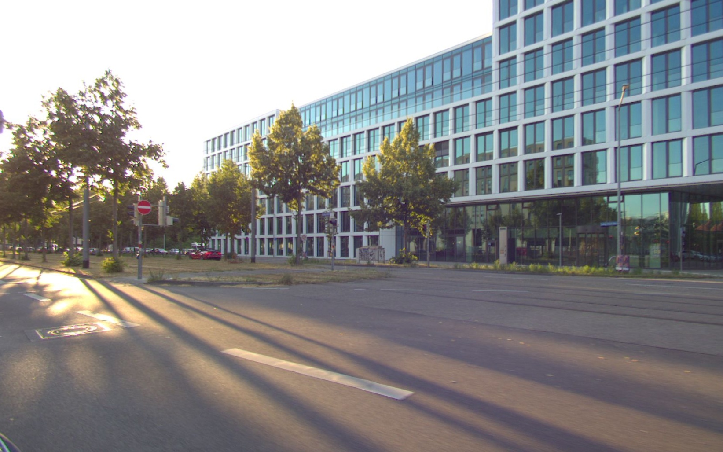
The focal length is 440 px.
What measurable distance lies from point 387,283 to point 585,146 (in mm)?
30703

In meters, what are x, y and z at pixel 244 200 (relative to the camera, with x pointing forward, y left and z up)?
(34.93, 9.37, 1.94)

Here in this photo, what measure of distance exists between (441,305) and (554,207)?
48.7 meters

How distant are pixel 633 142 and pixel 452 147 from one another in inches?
692

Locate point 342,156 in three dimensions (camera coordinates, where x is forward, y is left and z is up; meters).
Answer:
(62.56, 2.70, 9.63)

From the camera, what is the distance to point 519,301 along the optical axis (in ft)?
34.3

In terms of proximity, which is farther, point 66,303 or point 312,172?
point 312,172

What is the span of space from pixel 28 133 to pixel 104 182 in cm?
888

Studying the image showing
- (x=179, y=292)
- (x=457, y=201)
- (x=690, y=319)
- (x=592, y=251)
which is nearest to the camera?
(x=690, y=319)

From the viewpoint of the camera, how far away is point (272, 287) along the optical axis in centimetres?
1470

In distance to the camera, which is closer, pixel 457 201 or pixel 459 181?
pixel 459 181

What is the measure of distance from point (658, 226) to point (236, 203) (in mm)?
35159

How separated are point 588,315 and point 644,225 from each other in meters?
34.7

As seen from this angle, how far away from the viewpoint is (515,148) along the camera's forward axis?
43675 millimetres

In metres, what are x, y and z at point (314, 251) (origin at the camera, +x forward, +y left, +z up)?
(65.38, 7.02, -3.65)

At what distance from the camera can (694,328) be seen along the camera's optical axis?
7.02 m

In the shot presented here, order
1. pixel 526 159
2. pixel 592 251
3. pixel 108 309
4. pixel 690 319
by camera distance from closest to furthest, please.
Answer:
pixel 690 319
pixel 108 309
pixel 592 251
pixel 526 159

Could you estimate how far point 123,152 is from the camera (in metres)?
19.8

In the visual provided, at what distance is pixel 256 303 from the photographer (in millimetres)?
10744

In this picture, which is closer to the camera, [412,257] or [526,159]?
[412,257]

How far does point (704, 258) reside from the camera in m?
38.7

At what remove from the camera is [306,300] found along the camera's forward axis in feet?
37.0

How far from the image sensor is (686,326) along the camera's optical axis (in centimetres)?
718
